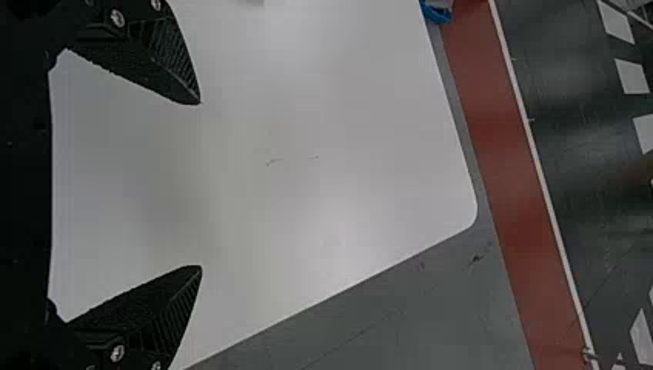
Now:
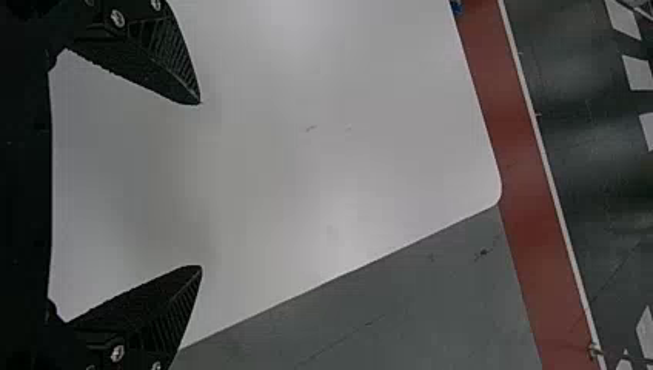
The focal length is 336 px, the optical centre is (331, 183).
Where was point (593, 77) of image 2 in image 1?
[587, 82]
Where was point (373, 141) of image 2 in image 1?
[340, 170]
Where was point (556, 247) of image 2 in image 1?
[549, 252]
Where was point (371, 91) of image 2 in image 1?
[339, 120]
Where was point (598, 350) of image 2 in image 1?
[592, 355]
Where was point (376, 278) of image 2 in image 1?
[367, 286]
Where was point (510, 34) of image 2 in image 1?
[503, 40]
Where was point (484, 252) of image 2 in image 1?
[476, 258]
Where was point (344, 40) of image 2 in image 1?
[311, 70]
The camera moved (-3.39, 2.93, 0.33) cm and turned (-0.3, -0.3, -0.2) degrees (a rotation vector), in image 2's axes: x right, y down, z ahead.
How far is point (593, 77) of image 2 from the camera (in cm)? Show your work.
In image 1: (587, 82)
Lens distortion: small
With the camera's turn undone = (587, 82) rotated by (0.3, 0.3, 0.2) degrees = (591, 81)
Shift in y = 81 − 77 = 4 px, too small to triangulate
Depth by eye ≈ 382.6 cm
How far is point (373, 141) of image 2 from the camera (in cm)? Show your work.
In image 1: (340, 170)
Lens distortion: small
With the camera's turn undone = (340, 170) rotated by (0.3, 0.3, 0.2) degrees = (342, 168)
Shift in x = 342 − 373 = -31 px
Pixels from centre = 342 − 331 = 11 px
Depth = (focal length × move right − pixels from centre × move ahead) ÷ shift = (336 × (-3.39) − 11 × 0.33) ÷ (-31) = (-1139.04 − 3.63) ÷ (-31) = -1142.67 ÷ (-31) = 36.9 cm
